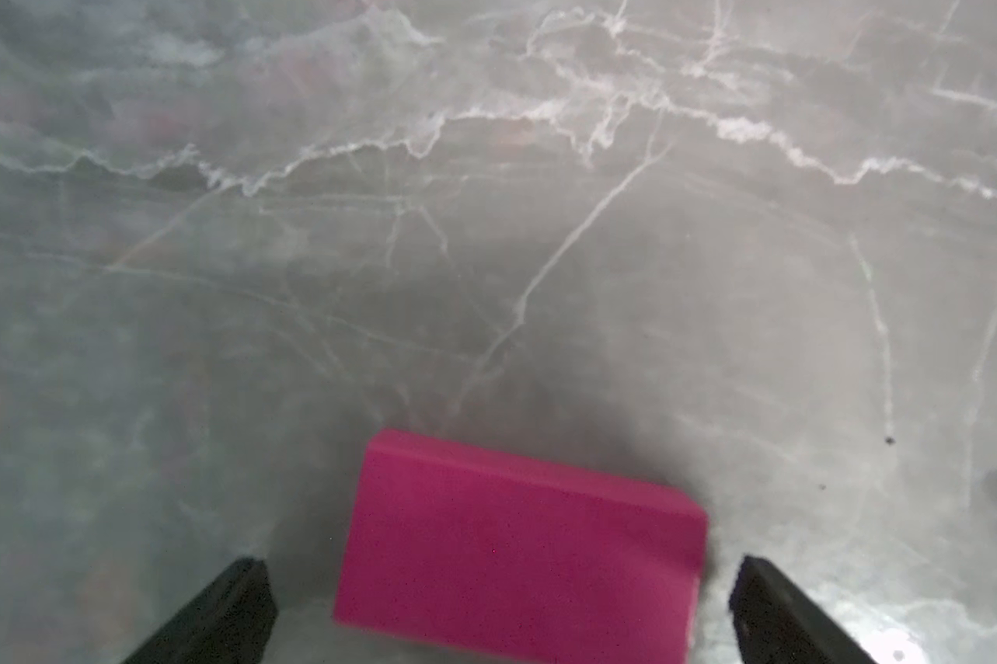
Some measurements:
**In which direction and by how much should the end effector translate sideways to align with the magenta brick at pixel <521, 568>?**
Right 0.1 centimeters

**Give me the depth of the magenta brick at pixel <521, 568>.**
9.0 centimeters

